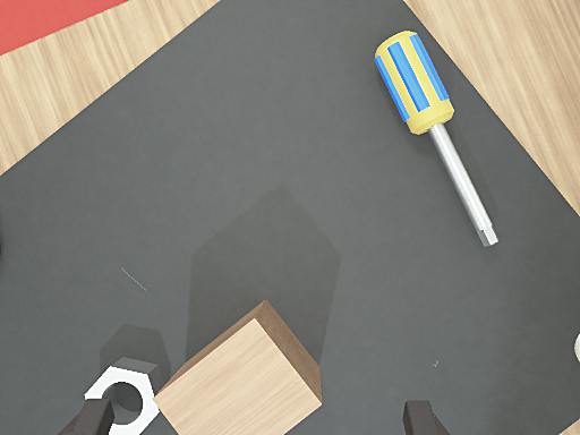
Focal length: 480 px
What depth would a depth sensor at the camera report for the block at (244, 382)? About 231 millimeters.
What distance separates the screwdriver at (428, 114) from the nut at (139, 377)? Somewhere around 221 millimeters.
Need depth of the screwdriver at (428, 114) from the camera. The camera is 266 millimeters from the screwdriver at (428, 114).
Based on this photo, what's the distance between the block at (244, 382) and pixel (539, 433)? I get 186 millimeters.
